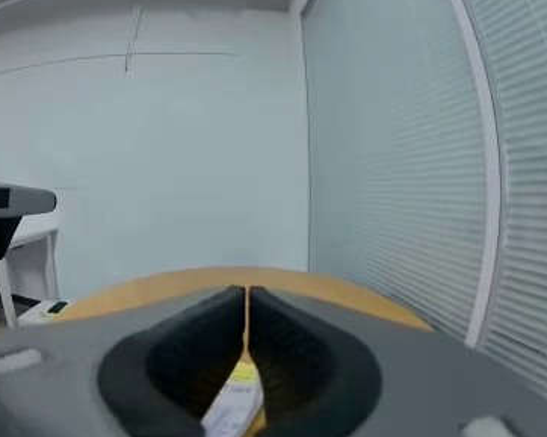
What's the z-distance of the spot at x=55, y=34 from the camera?
about 1103 millimetres

For this photo, is the spot at x=337, y=61 or the spot at x=378, y=212 closer to the camera?
the spot at x=378, y=212

quick check: the spot at x=295, y=92 or the spot at x=443, y=103 closer to cam?
the spot at x=443, y=103

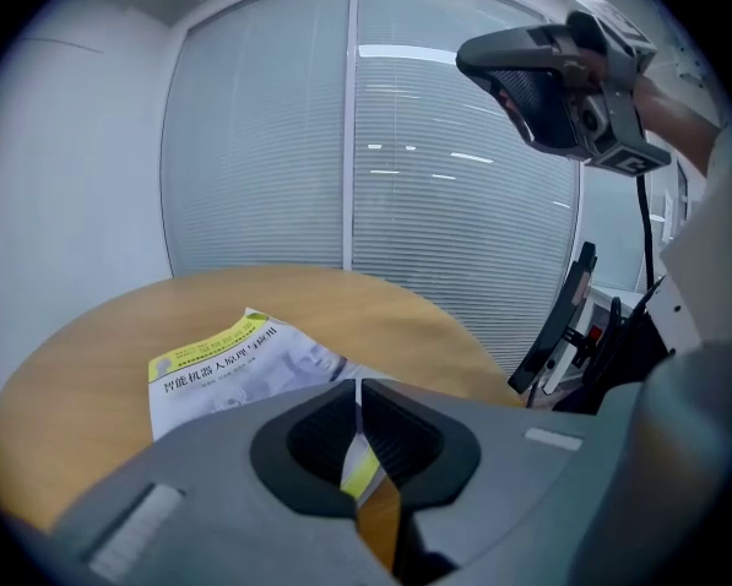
What's the z-distance of the spot at x=408, y=124 from the camera?
about 535 millimetres

For this photo, is the spot at x=495, y=162 or the spot at x=215, y=243 closer to the camera?
the spot at x=495, y=162

